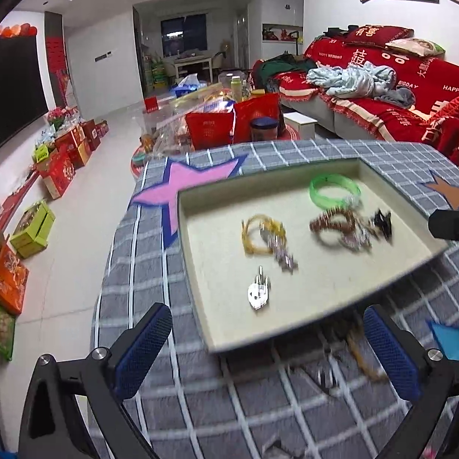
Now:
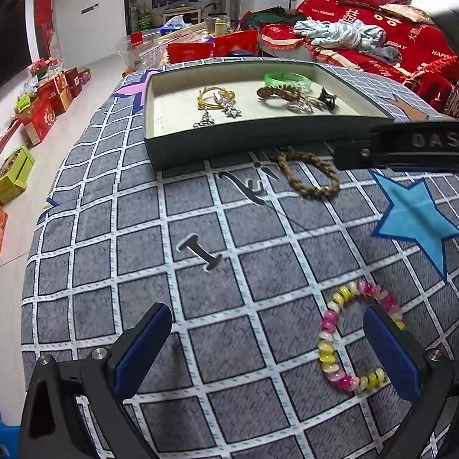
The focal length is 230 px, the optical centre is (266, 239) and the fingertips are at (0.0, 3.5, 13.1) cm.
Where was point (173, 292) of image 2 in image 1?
out of view
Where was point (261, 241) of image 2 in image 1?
[336, 434]
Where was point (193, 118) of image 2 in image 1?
[243, 273]
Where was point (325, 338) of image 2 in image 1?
out of view
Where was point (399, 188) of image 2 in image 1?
[452, 331]
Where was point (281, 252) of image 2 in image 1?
[353, 441]
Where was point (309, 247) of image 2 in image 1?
[376, 430]
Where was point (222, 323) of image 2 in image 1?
out of view
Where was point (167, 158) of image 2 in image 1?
[231, 351]
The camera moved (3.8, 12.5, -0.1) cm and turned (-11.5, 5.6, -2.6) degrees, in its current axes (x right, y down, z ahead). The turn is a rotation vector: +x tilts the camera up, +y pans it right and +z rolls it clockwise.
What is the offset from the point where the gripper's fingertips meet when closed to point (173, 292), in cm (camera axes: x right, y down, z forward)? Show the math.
Match in image 1: out of view, so can't triangulate
Depth ≈ 13.1 cm
Right of the camera ≈ -5.8 cm
Down from the camera ≈ 3.2 cm
Offset = (right, down, depth) − fingertips = (-5.8, 3.2, 13.1) − (0.0, 3.5, 13.1) = (-5.8, -0.3, 0.0) cm
If I closed now, would that point be between the fingertips? no
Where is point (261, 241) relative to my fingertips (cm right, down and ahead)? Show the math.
Match in image 1: (336, 434)
Lens distortion: too large to triangulate
Depth ≈ 15.6 cm
Right of the camera = (x − centre x) × depth ÷ focal length = (261 − 266) × 15.6 ÷ 230 = -0.3 cm
Down from the camera = (y − centre y) × depth ÷ focal length = (241 − 239) × 15.6 ÷ 230 = 0.1 cm
Offset = (right, down, depth) − fingertips = (-0.3, 0.1, 15.6) − (0.0, 3.5, 13.1) = (-0.3, -3.4, 2.5) cm
If I closed now, would that point be between the fingertips? no
